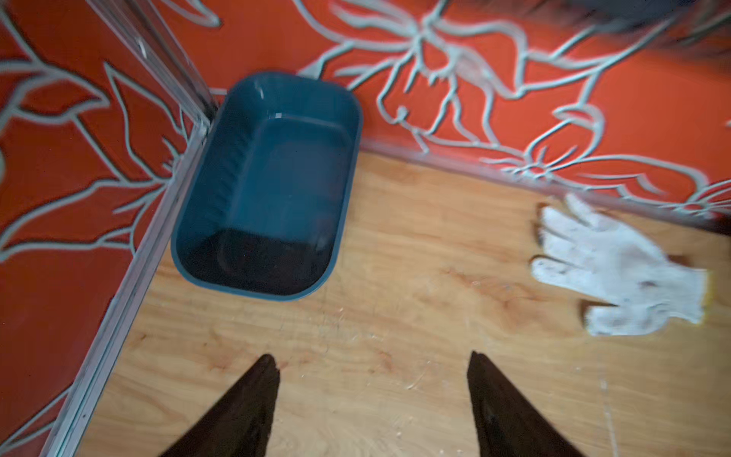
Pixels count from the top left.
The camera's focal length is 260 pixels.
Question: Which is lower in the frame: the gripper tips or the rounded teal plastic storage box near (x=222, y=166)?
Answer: The gripper tips.

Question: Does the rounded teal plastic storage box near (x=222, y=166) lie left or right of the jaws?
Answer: Left.

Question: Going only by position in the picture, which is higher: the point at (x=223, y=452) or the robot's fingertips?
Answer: The robot's fingertips.

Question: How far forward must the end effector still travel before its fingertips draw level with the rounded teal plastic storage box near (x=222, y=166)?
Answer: About 0.242 m.

